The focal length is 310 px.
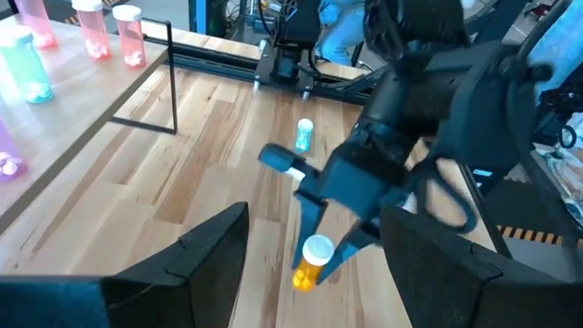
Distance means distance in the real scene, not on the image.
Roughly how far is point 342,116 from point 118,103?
16.89 inches

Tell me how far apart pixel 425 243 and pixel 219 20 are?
2.39 meters

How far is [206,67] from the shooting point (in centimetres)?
65.3

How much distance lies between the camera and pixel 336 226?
42.5cm

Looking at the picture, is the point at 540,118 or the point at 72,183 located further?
the point at 540,118

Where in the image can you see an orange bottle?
(310, 262)

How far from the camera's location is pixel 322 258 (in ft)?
0.83

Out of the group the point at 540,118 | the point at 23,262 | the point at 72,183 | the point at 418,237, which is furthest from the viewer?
the point at 540,118

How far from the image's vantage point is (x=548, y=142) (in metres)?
0.69

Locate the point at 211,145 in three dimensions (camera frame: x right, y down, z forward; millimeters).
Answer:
(-131, -31, 497)

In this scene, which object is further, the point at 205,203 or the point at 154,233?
the point at 205,203

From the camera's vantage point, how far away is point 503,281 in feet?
0.19

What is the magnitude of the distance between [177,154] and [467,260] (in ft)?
1.50

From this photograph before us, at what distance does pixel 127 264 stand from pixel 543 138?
0.85m

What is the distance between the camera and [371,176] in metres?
0.22

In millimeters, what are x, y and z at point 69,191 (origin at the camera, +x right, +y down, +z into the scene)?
(-285, 35, 387)

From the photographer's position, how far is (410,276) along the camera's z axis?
0.09 meters

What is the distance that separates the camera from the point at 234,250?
8.5 centimetres
